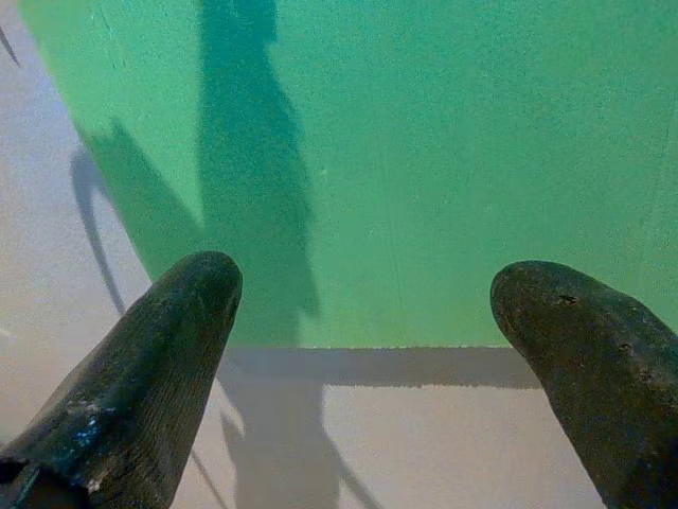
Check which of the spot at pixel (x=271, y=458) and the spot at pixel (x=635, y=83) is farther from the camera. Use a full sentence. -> Seen from the camera, of the spot at pixel (x=271, y=458) and the spot at pixel (x=635, y=83) the further one is the spot at pixel (x=271, y=458).
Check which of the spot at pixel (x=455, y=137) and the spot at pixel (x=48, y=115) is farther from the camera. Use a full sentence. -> Seen from the camera, of the spot at pixel (x=455, y=137) and the spot at pixel (x=48, y=115) the further one is the spot at pixel (x=48, y=115).
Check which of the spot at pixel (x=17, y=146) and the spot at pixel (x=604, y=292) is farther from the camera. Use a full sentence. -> Seen from the camera, of the spot at pixel (x=17, y=146) and the spot at pixel (x=604, y=292) the further one is the spot at pixel (x=17, y=146).
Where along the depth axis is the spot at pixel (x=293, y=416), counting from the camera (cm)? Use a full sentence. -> Looking through the camera, the spot at pixel (x=293, y=416) is about 37.6cm away.
